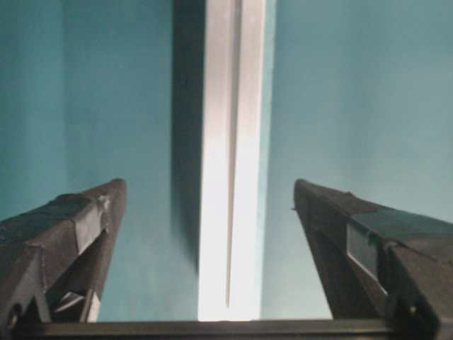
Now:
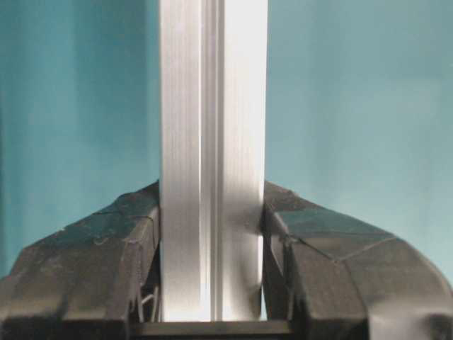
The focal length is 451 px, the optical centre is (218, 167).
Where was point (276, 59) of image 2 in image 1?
[305, 17]
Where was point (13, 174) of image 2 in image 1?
out of view
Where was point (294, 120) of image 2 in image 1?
[326, 96]
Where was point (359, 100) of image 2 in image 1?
[409, 72]
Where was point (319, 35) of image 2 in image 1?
out of view
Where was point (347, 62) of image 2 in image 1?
[395, 23]
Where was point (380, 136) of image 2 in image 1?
[432, 118]
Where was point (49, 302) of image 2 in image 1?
moved
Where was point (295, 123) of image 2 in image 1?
[326, 100]
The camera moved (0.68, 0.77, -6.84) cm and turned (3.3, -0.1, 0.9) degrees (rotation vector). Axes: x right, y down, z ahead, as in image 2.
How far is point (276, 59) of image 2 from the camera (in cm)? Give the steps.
Match in image 1: (305, 17)
Lens distortion: small
Without the rotation = (305, 17) rotated by (-3.3, 0.1, -0.9) degrees = (302, 44)
Shift in x = 302 - 276 = 26 px
Pixels from centre = 302 - 218 = 84 px
Depth = (focal length * move right - pixels from centre * move ahead) / shift = (451 * 0.68 - 84 * (-6.84)) / 26 = (306.68 - (-574.56)) / 26 = 881.24 / 26 = 33.9 cm
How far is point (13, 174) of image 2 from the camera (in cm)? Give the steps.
Match in image 1: out of view, so can't triangulate
Estimated depth ≈ 34.9 cm
